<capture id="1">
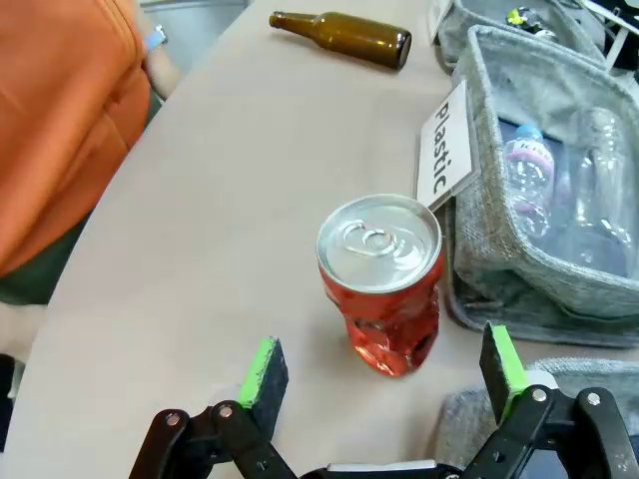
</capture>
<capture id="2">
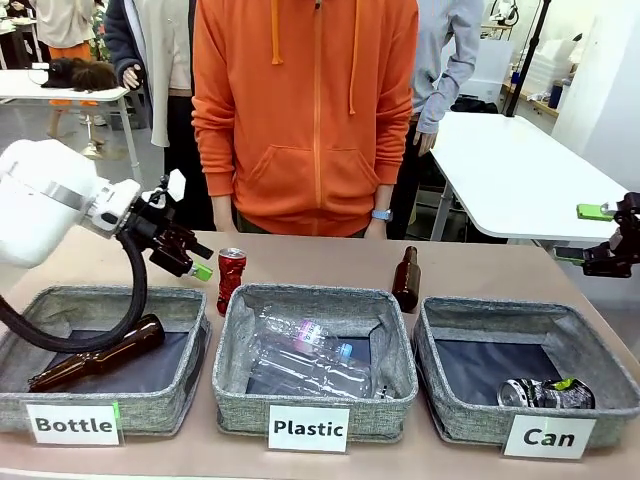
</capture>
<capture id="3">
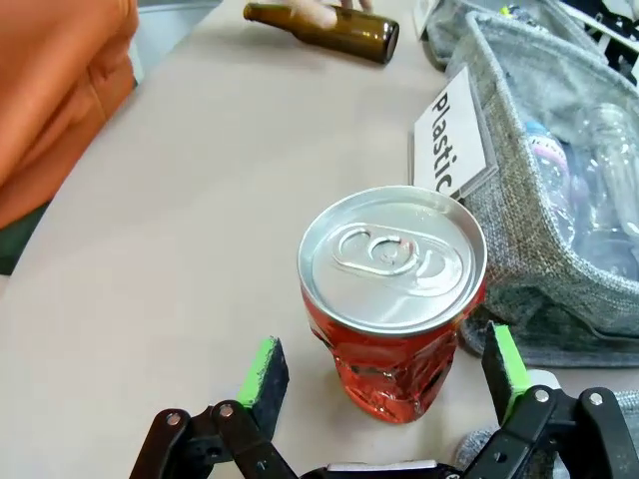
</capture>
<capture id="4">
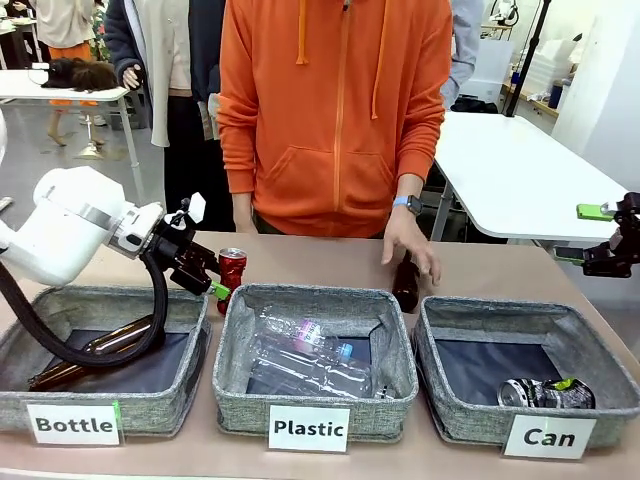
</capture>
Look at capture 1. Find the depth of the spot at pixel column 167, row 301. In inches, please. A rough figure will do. 10
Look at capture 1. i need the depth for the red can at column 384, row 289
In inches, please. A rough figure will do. 5
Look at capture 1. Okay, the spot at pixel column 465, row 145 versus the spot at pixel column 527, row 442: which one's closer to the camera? spot at pixel column 527, row 442
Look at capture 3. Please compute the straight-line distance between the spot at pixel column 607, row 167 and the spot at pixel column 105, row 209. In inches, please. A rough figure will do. 19
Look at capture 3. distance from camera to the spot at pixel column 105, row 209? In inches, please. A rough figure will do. 10
